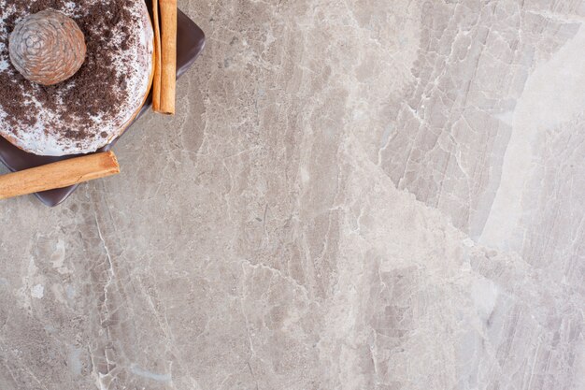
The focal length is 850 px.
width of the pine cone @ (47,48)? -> approx. 4.2 centimetres
